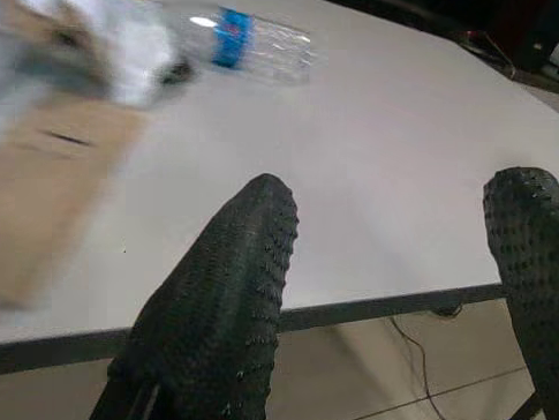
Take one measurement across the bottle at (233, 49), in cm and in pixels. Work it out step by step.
Real size ~ 5.0 cm
Edges: (228, 69), (244, 14)
Apparent size = sqrt((244 - 228)**2 + (69 - 14)**2) = 57 px
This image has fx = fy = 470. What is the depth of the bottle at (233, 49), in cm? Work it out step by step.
Distance from the camera = focal length * real size / apparent size = 470 * 5.0 / 57 = 41.2 cm
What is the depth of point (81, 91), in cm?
29.1
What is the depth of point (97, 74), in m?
0.276
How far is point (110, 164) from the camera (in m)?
0.246
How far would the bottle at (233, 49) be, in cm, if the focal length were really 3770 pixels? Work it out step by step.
Distance from the camera = focal length * real size / apparent size = 3770 * 5.0 / 57 = 330.7 cm
